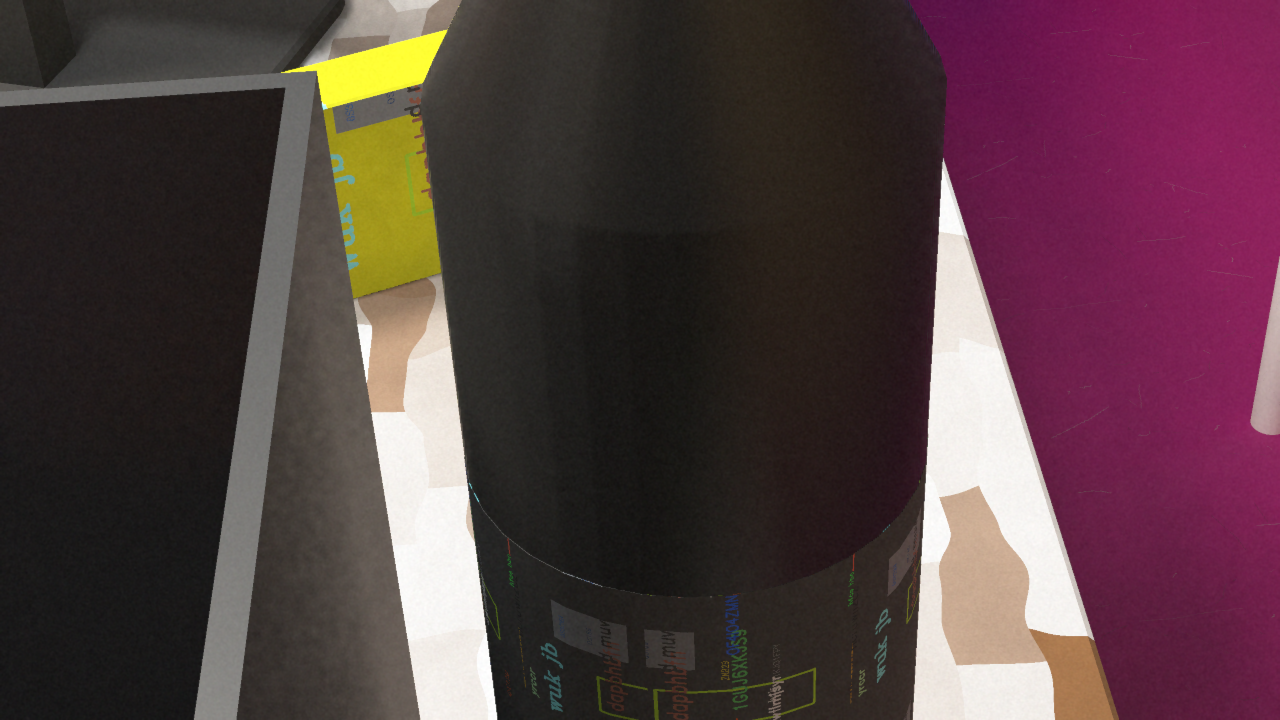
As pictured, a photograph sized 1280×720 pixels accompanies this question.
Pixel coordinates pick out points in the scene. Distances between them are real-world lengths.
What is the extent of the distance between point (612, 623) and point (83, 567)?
136 mm

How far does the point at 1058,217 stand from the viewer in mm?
1849

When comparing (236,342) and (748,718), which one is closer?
(748,718)

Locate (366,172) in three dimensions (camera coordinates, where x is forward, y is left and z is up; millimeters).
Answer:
(674, 87, 60)

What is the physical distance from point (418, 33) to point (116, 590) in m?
0.425

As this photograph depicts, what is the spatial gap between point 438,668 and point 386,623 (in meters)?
0.137

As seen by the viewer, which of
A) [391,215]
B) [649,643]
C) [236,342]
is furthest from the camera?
[391,215]

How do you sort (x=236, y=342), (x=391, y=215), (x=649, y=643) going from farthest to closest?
1. (x=391, y=215)
2. (x=236, y=342)
3. (x=649, y=643)

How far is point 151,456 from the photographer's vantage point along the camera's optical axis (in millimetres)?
431

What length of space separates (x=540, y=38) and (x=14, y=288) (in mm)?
138

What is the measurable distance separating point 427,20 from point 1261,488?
3.056 feet

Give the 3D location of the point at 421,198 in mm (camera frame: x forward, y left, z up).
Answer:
(689, 71, 53)

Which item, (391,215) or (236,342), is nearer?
(236,342)

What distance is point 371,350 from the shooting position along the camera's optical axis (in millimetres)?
679

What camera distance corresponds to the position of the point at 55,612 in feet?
1.499

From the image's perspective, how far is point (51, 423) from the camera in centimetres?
42.4

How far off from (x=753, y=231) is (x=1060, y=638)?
0.281 metres

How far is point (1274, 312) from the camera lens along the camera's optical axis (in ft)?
5.083

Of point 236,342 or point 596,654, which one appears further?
point 236,342

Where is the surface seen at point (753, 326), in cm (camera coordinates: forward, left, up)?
(33.2, -1.8, 0.5)

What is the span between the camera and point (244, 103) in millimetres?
381

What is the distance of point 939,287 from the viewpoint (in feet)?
2.271

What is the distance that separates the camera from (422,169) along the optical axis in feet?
2.241
